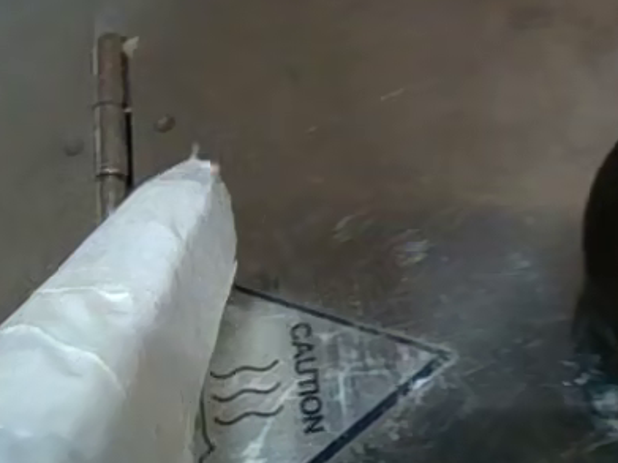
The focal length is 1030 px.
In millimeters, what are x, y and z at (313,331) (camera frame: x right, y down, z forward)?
(1, 10, 104)

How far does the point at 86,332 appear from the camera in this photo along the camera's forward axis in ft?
0.270

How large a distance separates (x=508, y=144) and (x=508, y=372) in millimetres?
26

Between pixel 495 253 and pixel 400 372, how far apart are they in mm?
16

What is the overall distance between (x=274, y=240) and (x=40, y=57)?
6.9 cm

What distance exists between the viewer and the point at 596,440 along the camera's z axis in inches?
3.67

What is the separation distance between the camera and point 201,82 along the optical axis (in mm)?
123

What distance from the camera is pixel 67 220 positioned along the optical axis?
12.0 cm

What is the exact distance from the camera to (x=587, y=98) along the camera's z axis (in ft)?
0.366

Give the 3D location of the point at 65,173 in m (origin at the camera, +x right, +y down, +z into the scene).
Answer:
(-0.027, -0.007, 0.126)

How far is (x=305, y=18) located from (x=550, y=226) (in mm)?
40

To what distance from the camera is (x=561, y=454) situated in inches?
3.68

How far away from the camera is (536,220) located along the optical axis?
4.13 inches

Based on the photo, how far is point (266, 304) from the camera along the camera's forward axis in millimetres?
107

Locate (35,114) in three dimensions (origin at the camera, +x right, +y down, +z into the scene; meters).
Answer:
(-0.034, -0.015, 0.144)

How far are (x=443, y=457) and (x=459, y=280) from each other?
0.018m

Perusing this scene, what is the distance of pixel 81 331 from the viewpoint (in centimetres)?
8.2
